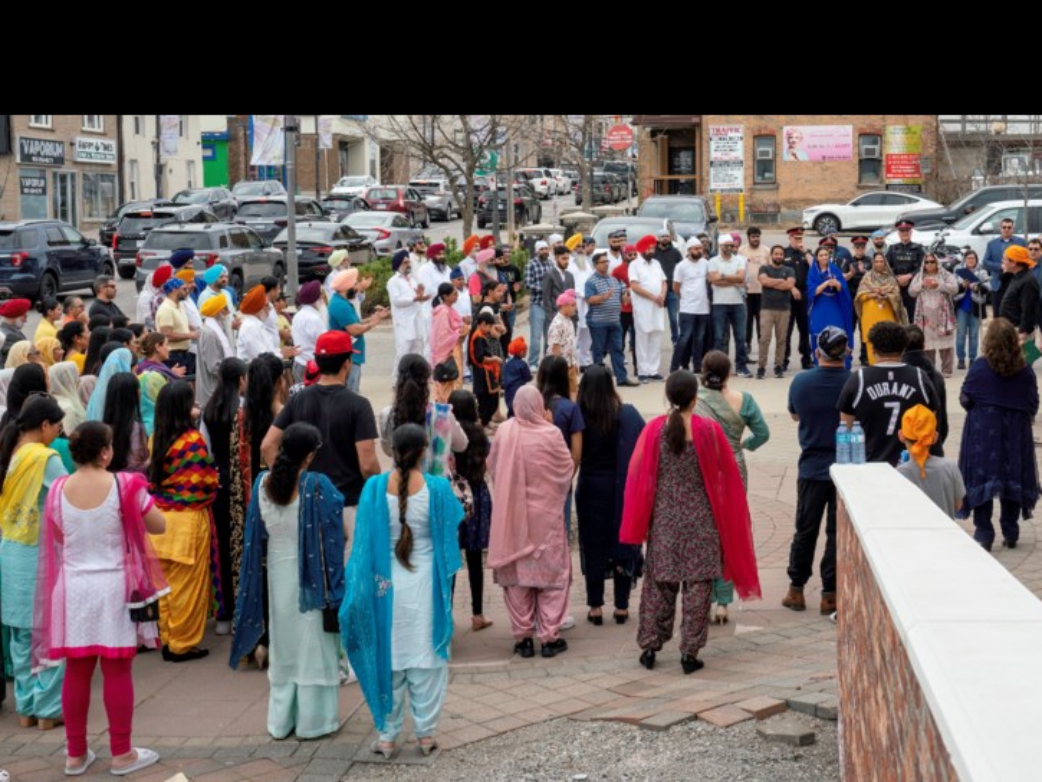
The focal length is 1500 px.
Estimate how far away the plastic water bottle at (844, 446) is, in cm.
876.6
